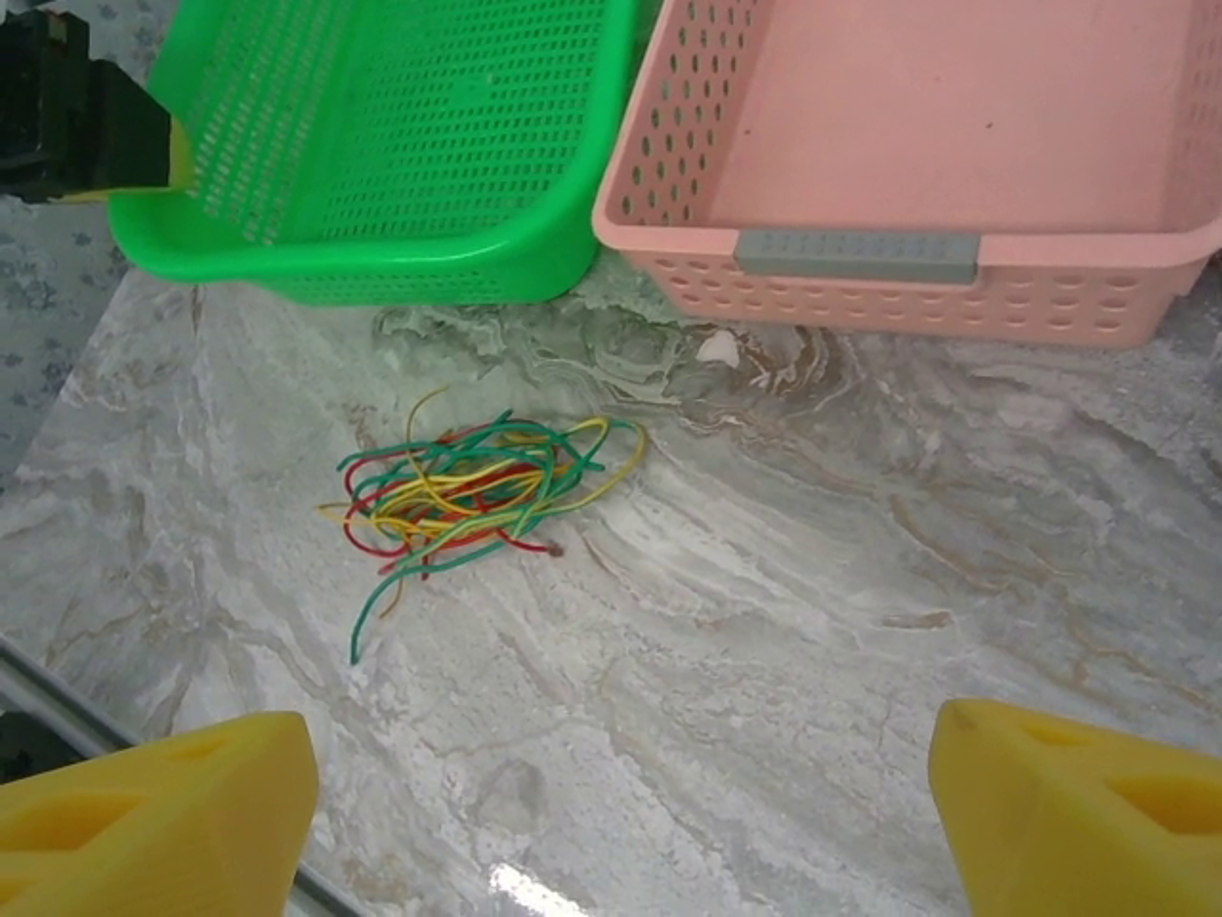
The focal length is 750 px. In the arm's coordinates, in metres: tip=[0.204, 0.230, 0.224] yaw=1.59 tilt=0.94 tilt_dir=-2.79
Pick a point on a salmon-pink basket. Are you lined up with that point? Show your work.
Salmon-pink basket: pixel (930, 167)
Spot straight below the gripper: (865, 773)
Error right in the image ≈ 0.070 m
Error up in the image ≈ 0.251 m
Image right, in the arm's axes = (cos(yaw), sin(yaw)) = (cos(1.59), sin(1.59)) = (-0.019, 1.000)
Image up, in the arm's axes = (-sin(yaw), cos(yaw)) = (-1.000, -0.019)
Move = error right * image right + error up * image up = 0.070 * (-0.019, 1.000) + 0.251 * (-1.000, -0.019) = (-0.252, 0.065) m
New position = tip + move = (0.204, 0.230) + (-0.252, 0.065) = (-0.048, 0.295) m
Length of the move = sqrt((-0.252)^2 + 0.065^2) = 0.260 m
Lined up (within 0.02 m)? 0.260 >= 0.02, so no
